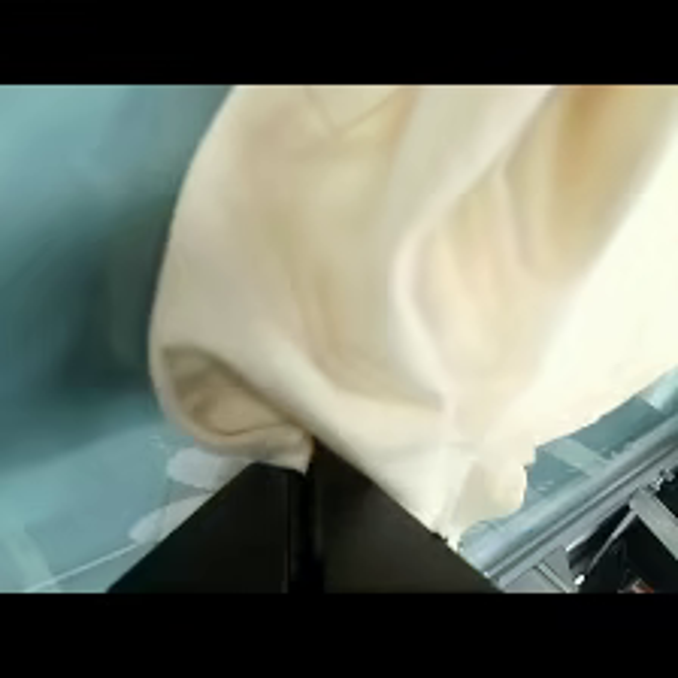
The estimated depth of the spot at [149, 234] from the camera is 0.125 m.
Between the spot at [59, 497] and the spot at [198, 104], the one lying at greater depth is the spot at [59, 497].
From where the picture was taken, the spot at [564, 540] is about 0.545 m away.
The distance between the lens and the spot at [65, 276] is 0.119 m.
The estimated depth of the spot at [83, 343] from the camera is 0.130 m.
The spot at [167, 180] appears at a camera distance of 0.121 m.
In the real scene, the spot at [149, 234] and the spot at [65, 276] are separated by 0.016 m, point to point.
